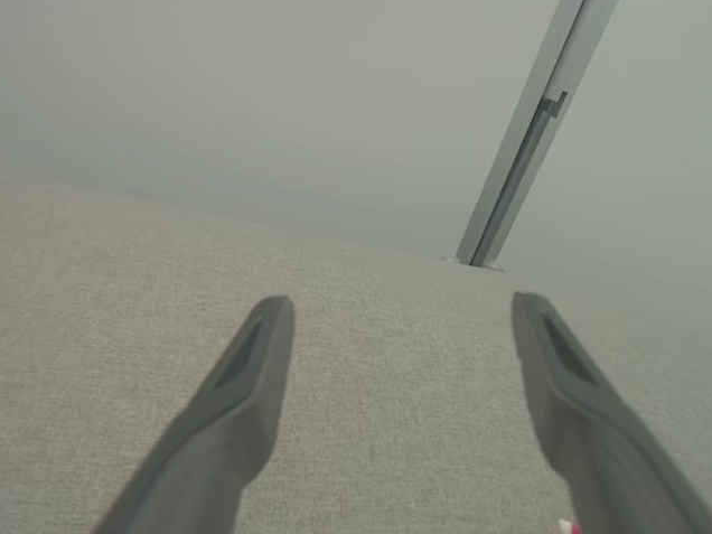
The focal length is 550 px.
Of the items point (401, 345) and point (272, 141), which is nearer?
point (401, 345)

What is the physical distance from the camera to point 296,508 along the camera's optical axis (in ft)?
0.689

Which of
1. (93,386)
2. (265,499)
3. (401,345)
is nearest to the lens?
(265,499)

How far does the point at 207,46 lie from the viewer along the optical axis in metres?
0.603

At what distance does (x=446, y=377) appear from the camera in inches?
11.86

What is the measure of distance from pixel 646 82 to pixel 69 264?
69.3cm

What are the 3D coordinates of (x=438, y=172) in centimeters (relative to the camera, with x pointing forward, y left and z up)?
(70.5, -10.7, 12.2)

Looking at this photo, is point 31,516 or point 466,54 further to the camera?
point 466,54

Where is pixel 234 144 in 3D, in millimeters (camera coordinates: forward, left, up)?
(658, 141, 143)

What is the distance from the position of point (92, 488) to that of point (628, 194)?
762mm

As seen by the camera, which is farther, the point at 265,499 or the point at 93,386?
the point at 93,386

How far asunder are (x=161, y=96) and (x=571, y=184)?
1.750 feet

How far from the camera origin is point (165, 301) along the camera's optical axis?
300mm

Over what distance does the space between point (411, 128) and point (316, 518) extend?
1.781 ft

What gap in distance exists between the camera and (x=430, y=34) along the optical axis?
2.039 ft

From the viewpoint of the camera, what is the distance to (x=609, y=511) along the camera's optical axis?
0.063m

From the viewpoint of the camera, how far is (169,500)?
6.7 cm

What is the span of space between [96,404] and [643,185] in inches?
29.73

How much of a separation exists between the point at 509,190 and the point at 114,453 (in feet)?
2.084

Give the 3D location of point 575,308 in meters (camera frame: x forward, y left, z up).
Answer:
(0.438, -0.183, -0.035)

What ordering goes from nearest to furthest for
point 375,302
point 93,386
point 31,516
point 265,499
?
1. point 31,516
2. point 265,499
3. point 93,386
4. point 375,302

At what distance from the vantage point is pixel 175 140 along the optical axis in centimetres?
64.9

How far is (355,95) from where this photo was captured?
647 mm
